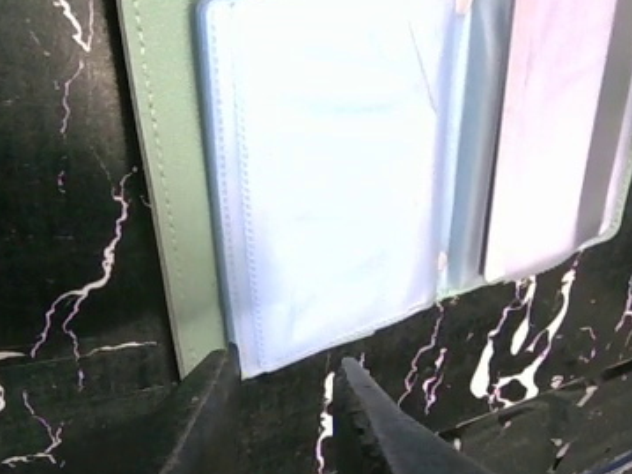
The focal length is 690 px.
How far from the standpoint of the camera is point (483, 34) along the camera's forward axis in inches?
6.63

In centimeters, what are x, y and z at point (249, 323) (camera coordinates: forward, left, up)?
(17.1, 1.7, -2.2)

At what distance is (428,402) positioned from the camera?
0.24 m

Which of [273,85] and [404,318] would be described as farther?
[404,318]

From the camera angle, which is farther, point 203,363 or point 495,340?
point 495,340

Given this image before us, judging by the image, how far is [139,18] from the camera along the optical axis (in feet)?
0.41

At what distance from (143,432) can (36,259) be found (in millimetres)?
62

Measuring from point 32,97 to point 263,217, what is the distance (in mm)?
57

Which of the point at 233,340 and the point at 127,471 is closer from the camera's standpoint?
the point at 127,471

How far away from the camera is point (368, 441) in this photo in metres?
0.09

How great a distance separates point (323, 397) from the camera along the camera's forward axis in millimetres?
208

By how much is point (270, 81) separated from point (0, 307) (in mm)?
74

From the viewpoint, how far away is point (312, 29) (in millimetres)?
146

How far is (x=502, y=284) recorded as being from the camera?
23.0 centimetres

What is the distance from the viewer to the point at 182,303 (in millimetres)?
163

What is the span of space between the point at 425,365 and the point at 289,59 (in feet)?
0.39

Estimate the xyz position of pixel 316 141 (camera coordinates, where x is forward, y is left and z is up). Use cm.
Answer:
(15.9, 0.0, 2.1)

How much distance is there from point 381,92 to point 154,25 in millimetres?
57

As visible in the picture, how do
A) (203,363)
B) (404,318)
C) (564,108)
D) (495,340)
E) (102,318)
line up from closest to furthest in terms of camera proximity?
(203,363), (102,318), (564,108), (404,318), (495,340)

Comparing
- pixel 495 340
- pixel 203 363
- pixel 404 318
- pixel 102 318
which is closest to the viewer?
pixel 203 363

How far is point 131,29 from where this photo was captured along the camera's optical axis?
126mm

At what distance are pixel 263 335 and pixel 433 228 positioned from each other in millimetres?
54

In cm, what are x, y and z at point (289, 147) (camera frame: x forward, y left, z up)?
(15.7, 0.6, 2.0)
